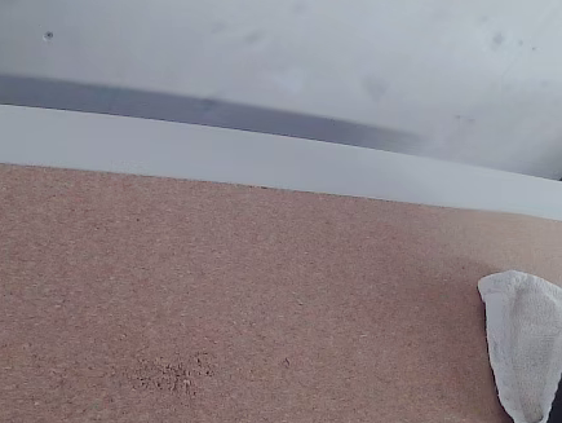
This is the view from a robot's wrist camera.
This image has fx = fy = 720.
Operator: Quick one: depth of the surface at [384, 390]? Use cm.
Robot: The depth is 36.2 centimetres.
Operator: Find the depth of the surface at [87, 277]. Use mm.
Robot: It's about 315 millimetres away.
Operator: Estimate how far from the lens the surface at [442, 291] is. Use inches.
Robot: Estimated at 17.4 inches.
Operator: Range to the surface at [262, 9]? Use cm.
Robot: It's 71.6 centimetres away.
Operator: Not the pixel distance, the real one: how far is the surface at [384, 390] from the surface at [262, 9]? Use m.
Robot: The distance is about 0.471 metres.
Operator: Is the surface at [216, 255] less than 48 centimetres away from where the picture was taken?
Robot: Yes
